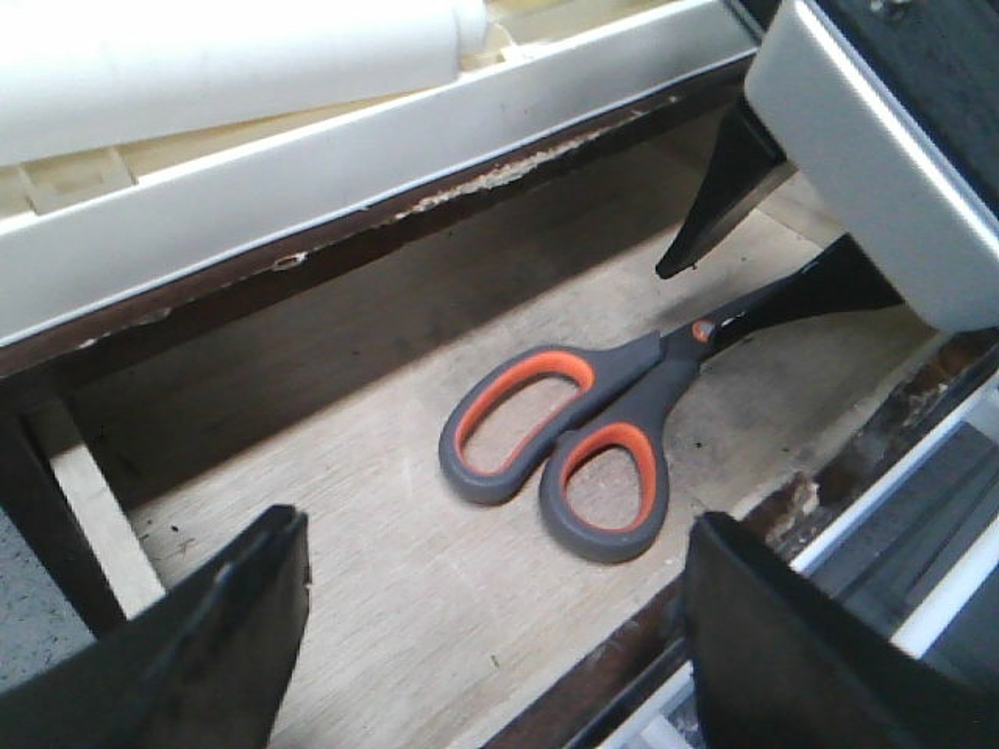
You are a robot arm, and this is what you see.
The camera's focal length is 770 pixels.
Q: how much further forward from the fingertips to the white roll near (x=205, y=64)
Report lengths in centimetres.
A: about 8.3 centimetres
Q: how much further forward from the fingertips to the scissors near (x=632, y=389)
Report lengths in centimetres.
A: about 15.6 centimetres
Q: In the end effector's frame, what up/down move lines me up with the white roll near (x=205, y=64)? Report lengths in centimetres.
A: 6.9 centimetres up
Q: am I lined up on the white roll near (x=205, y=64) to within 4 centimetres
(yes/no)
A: no
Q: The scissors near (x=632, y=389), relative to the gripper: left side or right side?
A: right
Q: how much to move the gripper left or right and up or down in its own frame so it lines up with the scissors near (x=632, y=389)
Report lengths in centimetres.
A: 5.0 centimetres right, 4.1 centimetres down
